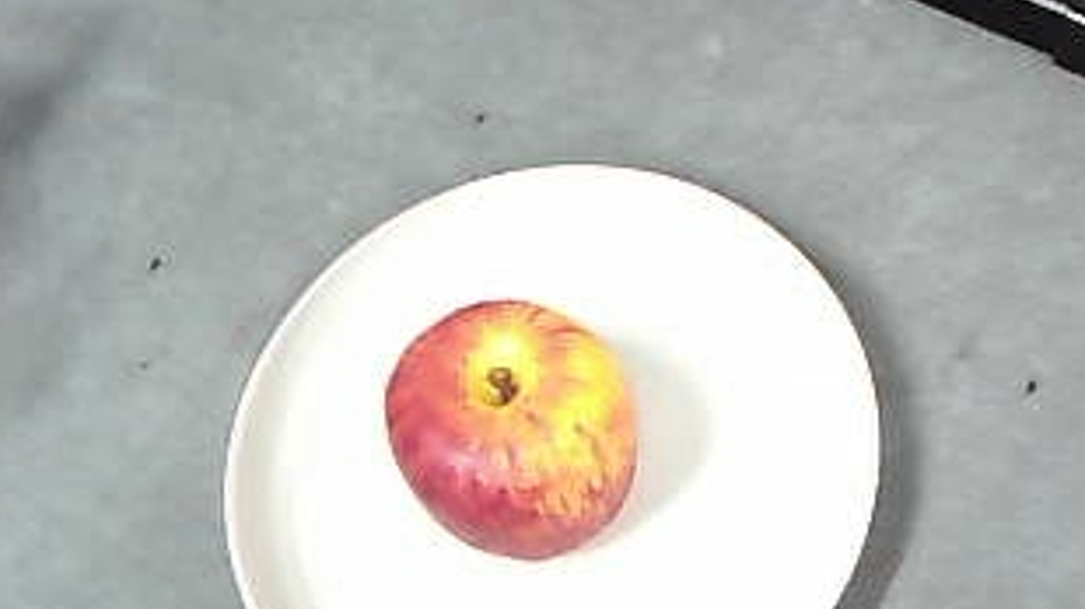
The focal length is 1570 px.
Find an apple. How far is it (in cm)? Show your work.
Position in the image: (505, 397)
Edge pixels: (511, 302), (511, 558)
Apparent size = 558 - 302 = 256 px
Real size ≈ 7.4 cm
Distance from the camera = focal length * real size / apparent size = 1570 * 7.4 / 256 = 45.4 cm
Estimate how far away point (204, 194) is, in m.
0.556
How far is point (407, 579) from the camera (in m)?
0.486
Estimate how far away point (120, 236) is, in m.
0.552
